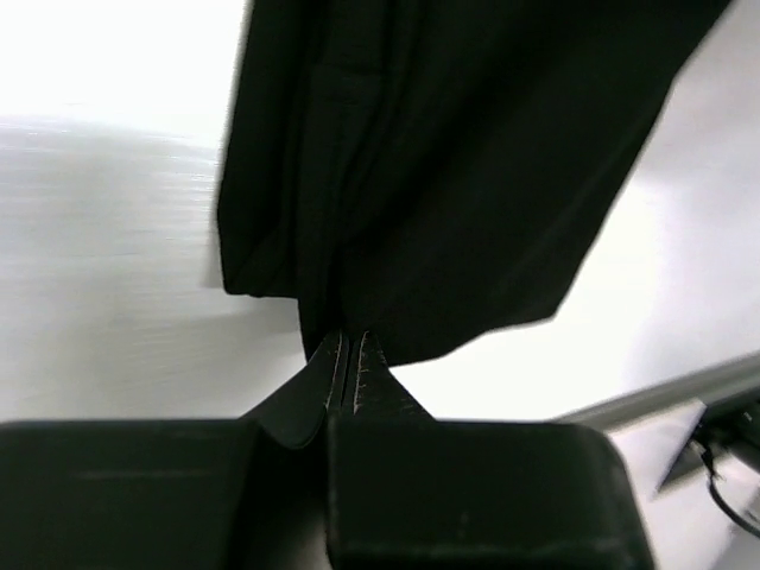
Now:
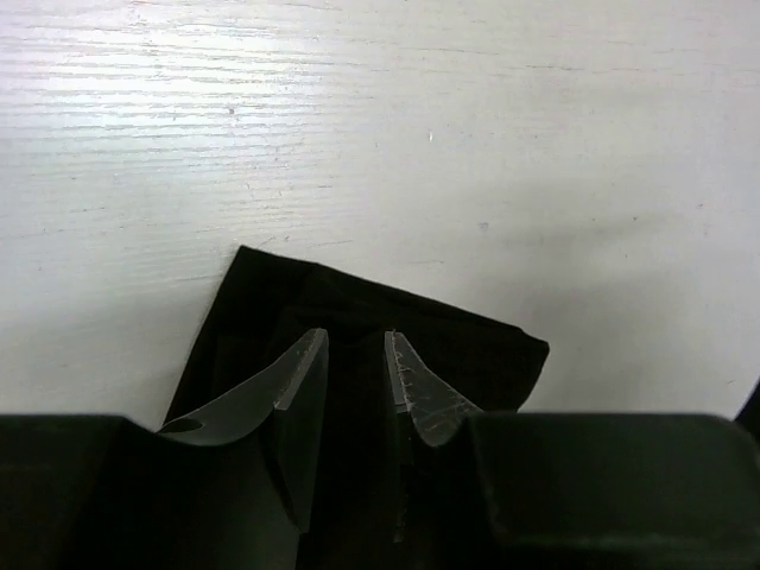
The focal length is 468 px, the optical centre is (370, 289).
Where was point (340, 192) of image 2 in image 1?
out of view
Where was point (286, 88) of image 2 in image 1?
out of view
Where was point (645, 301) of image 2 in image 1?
out of view
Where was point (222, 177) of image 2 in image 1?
out of view
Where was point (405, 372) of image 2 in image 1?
on the gripper
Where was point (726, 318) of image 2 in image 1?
out of view
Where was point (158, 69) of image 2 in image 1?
out of view
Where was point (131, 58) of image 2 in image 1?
out of view
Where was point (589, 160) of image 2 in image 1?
out of view
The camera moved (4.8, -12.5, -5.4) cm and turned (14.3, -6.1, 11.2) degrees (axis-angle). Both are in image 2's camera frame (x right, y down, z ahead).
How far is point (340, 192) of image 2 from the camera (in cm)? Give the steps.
In image 1: out of view, so can't triangulate
Depth ≈ 20.7 cm
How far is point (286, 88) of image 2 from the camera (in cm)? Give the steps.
In image 1: out of view, so can't triangulate
Depth ≈ 19.0 cm
